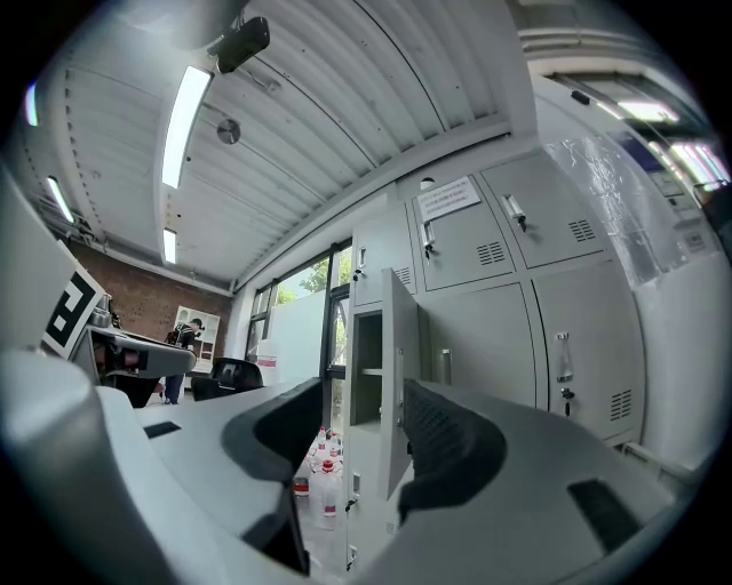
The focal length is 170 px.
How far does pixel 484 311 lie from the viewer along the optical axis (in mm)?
393

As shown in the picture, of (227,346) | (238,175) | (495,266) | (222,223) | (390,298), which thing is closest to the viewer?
(390,298)

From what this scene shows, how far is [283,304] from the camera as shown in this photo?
2.716 meters

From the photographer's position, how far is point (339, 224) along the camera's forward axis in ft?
6.020

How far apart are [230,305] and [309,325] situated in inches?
119.56

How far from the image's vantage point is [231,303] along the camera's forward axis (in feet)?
12.168

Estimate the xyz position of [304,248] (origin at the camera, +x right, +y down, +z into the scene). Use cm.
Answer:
(-78.8, -64.9, 223.9)

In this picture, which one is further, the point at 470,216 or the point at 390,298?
the point at 470,216

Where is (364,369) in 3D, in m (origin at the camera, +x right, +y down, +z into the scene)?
(0.005, 0.277, 0.621)

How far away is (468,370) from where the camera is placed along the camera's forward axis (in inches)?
14.74

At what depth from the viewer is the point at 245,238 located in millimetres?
2369

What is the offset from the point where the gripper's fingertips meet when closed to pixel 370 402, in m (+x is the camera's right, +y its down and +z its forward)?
(0.035, 0.366, 0.510)

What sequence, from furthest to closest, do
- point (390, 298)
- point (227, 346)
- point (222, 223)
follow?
point (227, 346) → point (222, 223) → point (390, 298)

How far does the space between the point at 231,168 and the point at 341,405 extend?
2682 mm

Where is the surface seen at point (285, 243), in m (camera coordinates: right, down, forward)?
(-1.106, -0.748, 2.293)

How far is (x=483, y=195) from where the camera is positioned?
0.464 m

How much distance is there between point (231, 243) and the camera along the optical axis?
96.14 inches

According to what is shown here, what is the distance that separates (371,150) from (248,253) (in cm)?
263.6

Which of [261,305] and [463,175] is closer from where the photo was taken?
[463,175]

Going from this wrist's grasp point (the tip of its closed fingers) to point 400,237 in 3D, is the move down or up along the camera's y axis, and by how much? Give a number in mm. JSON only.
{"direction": "up", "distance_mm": 282}

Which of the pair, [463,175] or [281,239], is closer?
[463,175]

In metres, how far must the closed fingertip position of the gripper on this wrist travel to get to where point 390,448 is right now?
0.209

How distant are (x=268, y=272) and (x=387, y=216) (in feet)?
9.265

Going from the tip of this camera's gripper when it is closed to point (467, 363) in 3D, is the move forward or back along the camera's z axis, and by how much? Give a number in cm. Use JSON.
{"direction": "forward", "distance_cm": 27.5}

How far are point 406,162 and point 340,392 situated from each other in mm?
2227

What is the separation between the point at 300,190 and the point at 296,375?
2.250 m

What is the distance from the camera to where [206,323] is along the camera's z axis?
3.158 meters
